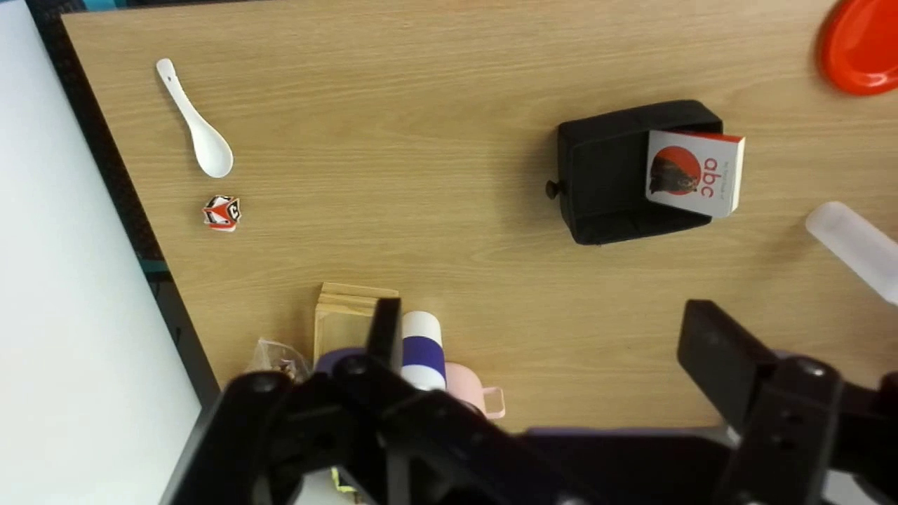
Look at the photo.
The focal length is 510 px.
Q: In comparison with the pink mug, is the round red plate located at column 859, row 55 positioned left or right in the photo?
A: right
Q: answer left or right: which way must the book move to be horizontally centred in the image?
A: left
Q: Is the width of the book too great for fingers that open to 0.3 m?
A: no
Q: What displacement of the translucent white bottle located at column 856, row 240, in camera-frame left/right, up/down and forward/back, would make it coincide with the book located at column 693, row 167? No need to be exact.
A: left by 0.23 m, up by 0.08 m, back by 0.05 m
